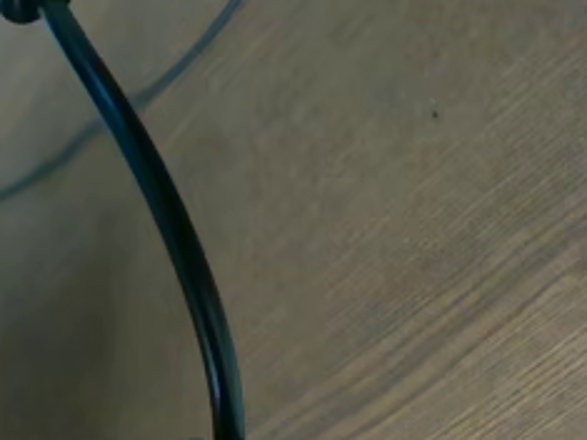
What is the distance between the point at x=81, y=383 and the point at x=243, y=288, measured point to point?
[1] 23.5 centimetres
[2] 93.6 centimetres
[3] 46.9 centimetres
[4] 11.8 centimetres
4
Of the two, the point at x=568, y=291 and the point at x=340, y=141, which one is farther back?
[1] the point at x=568, y=291
[2] the point at x=340, y=141
2
What's the z-distance of the point at x=81, y=383 from the camera?
[1] 446.1 centimetres
[2] 44.3 centimetres
[3] 206.7 centimetres
[4] 95.7 centimetres
2
